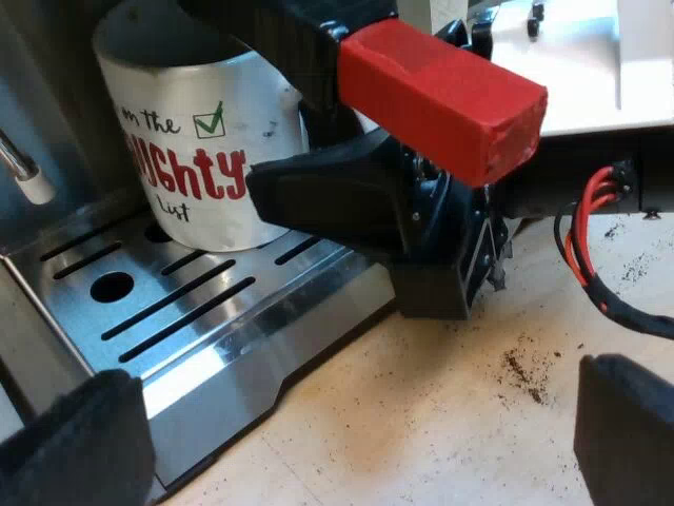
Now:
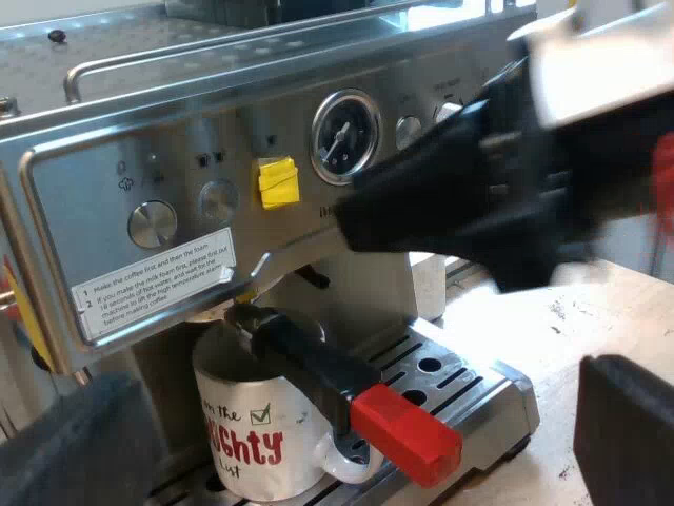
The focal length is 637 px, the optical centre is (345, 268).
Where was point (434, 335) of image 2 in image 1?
hidden
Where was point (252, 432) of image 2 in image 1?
[200, 151]
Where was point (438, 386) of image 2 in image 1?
hidden
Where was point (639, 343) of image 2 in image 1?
out of view
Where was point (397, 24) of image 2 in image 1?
out of view
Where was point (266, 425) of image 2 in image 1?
[220, 139]
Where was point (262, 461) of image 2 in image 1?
[219, 194]
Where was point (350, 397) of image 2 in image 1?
[337, 33]
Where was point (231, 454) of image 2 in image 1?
[173, 188]
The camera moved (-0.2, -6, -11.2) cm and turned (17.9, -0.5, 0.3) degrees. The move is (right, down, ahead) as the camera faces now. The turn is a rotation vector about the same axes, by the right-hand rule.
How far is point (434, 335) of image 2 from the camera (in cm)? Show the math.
Same point in image 1: hidden, so can't triangulate
Estimated depth ≈ 54.0 cm
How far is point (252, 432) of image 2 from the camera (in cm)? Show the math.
Same point in image 1: (200, 151)
Lens distortion: small
Corrected for the turn = (200, 151) rotated by (-17.9, 0.5, -0.3) degrees = (207, 353)
Shift in y = 353 - 432 = -79 px
Pixels from centre = 353 - 268 = 85 px
Depth = (focal length · move down - pixels from centre · move ahead) / shift = (637 · (-6) - 85 · (-11.2)) / (-79) = (-3822 - (-952)) / (-79) = -2870 / (-79) = 36.3 cm
